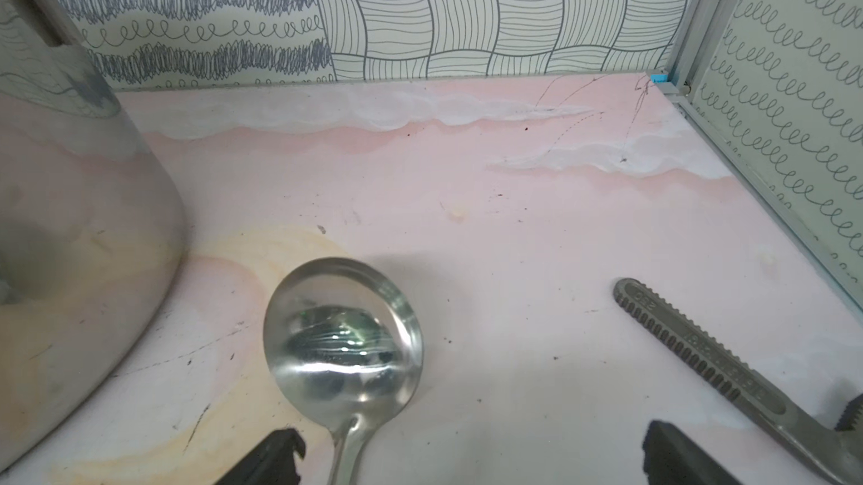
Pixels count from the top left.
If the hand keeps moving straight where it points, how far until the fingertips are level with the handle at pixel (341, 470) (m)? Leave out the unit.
0.036
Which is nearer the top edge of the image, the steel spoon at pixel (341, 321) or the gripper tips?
the steel spoon at pixel (341, 321)
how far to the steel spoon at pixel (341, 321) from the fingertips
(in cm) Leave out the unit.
8.9
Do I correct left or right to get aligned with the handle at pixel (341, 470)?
left
